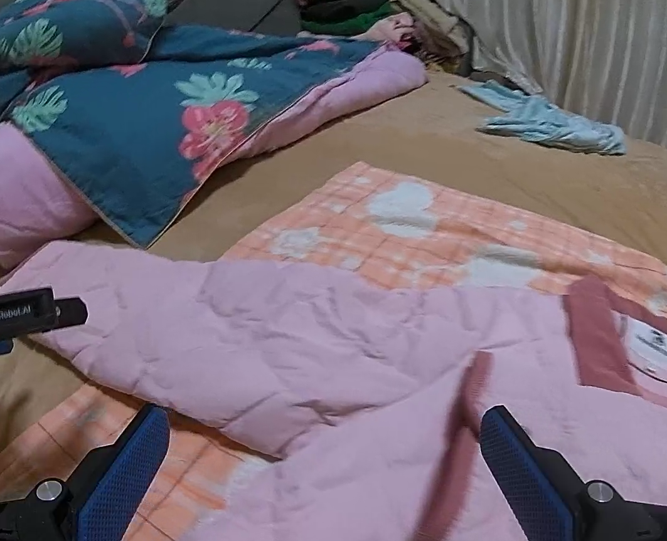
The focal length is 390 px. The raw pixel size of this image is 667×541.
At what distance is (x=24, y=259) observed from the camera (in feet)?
1.40

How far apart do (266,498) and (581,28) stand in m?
2.65

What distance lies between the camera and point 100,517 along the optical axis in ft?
0.20

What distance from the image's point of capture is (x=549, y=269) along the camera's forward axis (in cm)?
41.6

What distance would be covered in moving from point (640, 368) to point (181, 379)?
406mm

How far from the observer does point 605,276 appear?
40.2 centimetres

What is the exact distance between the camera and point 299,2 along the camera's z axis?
63.92 inches

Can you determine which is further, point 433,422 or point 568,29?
point 568,29

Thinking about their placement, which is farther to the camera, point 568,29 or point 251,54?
point 568,29

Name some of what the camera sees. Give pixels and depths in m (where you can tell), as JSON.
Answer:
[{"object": "pink quilted jacket", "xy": [391, 487], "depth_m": 0.200}, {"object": "curtain", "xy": [610, 4]}, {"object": "orange checked blanket", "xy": [422, 230], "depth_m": 0.471}, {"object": "light blue garment", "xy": [554, 123], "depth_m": 0.829}, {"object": "dark pink collar", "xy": [598, 343], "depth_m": 0.280}]

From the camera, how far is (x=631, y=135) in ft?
5.94

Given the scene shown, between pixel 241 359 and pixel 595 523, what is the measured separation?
0.25m

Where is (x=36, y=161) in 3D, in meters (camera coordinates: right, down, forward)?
(-0.402, -0.160, 0.394)

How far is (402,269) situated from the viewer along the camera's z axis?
415mm

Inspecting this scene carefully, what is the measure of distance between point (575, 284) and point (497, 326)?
4.67 inches

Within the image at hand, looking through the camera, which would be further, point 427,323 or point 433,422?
point 427,323

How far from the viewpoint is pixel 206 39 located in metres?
0.74

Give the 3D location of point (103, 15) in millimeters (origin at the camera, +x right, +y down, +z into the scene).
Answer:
(-387, -452, 467)
